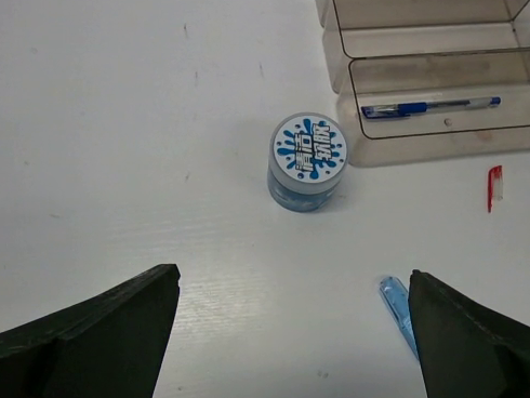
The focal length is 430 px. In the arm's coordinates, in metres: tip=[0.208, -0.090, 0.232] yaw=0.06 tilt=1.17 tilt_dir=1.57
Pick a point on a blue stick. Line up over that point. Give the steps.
Blue stick: at (397, 307)
Where the gripper would land: (265, 321)
Offset right in the picture ≈ 0.114 m
Offset up in the picture ≈ 0.012 m
Picture right, in the arm's axes = (cos(yaw), sin(yaw)) = (cos(0.06), sin(0.06)) = (0.998, 0.060)
Picture up, in the arm's axes = (-sin(yaw), cos(yaw)) = (-0.060, 0.998)
Move = offset right × picture right + offset up × picture up = 0.114 × (0.998, 0.060) + 0.012 × (-0.060, 0.998) = (0.113, 0.019) m
Goal = tip + move = (0.208, -0.090) + (0.113, 0.019) = (0.321, -0.071) m
Length of the move = √(0.113² + 0.019²) = 0.115 m
Lined up already (within 0.02 m)? 0.115 ≥ 0.02, so no
